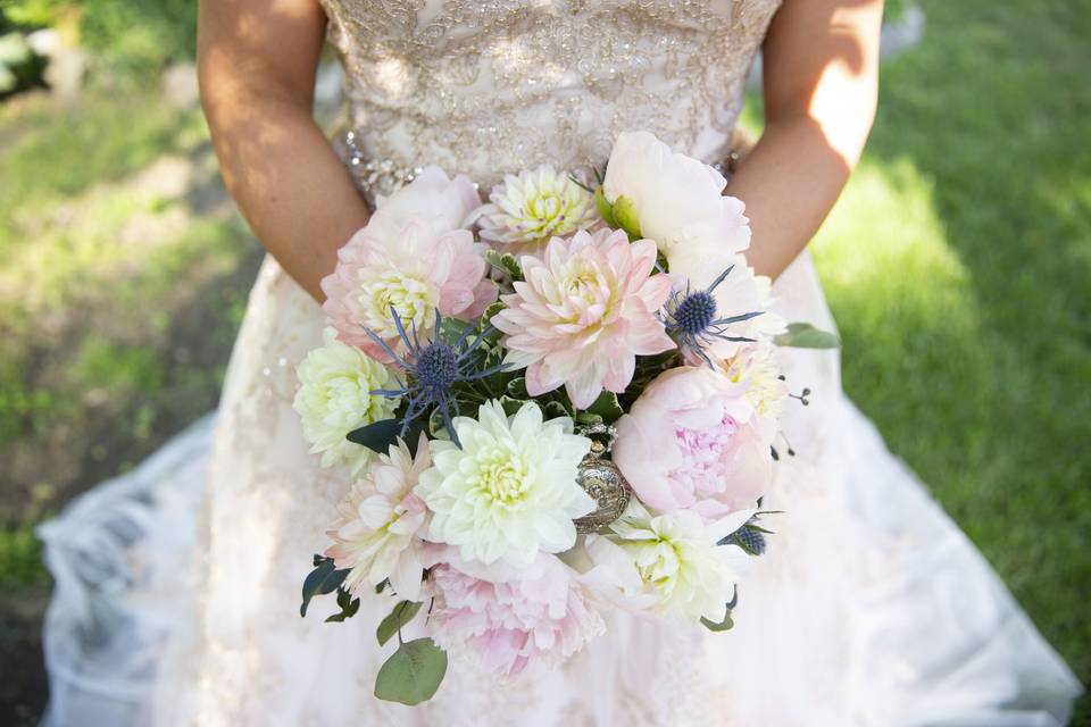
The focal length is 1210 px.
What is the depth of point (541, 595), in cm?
68.1
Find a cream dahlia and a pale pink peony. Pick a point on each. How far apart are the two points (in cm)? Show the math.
Cream dahlia: pixel (585, 314), depth ≈ 66.2 cm
Pale pink peony: pixel (509, 611), depth ≈ 68.4 cm
Difference in the image plane ≈ 17.2 cm
Depth difference = 68.4 - 66.2 = 2.2 cm
Distance = √(difference in the image plane² + depth difference²) = √(17.2² + 2.2²) = 17.3 cm
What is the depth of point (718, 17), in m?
0.883
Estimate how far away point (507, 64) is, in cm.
89.2
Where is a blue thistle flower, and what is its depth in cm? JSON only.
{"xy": [432, 370], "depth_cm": 66.7}
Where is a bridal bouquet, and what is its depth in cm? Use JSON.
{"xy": [544, 410], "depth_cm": 71.2}
